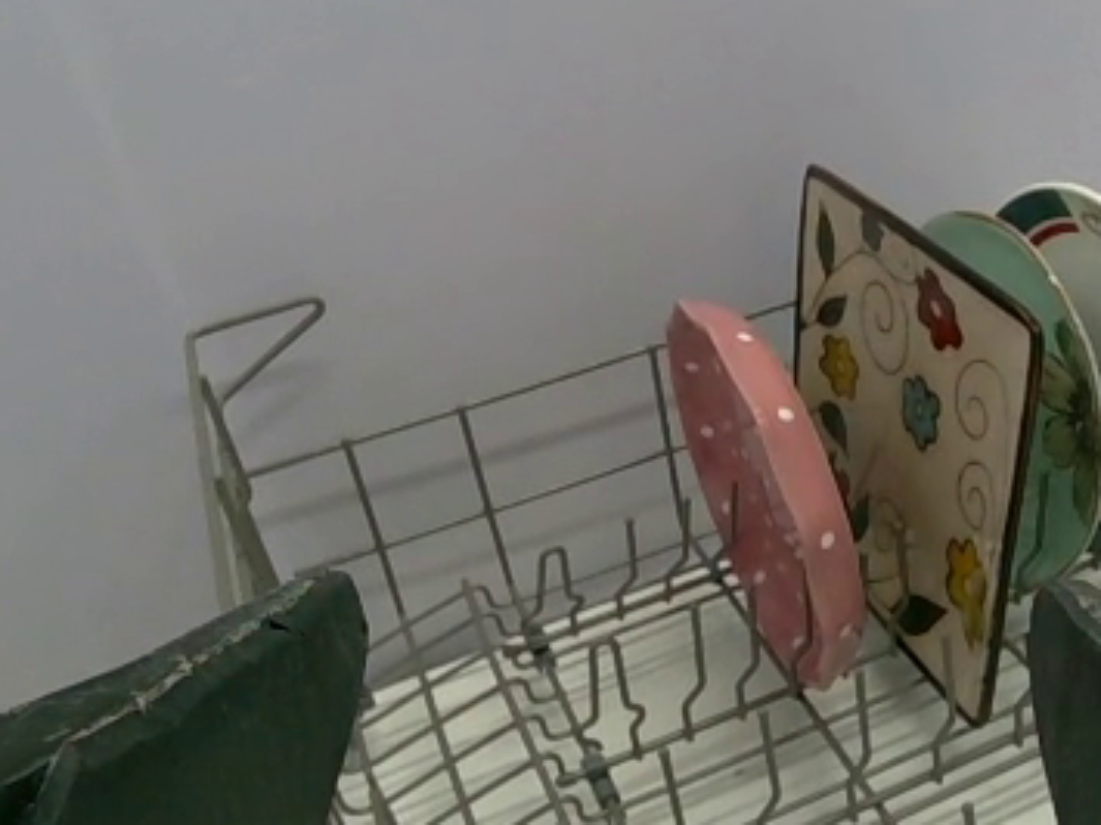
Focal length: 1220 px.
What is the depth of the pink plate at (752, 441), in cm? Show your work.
Actual span: about 17.6 cm
Edge pixels: (694, 303), (843, 668)
Apparent span = sqrt((843 - 694)^2 + (668 - 303)^2) = 394 px
Distance from the camera = focal length * actual span / apparent span = 1220 * 17.6 / 394 = 54.5 cm
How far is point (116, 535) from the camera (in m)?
0.606
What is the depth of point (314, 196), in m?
0.571
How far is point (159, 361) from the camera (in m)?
0.576
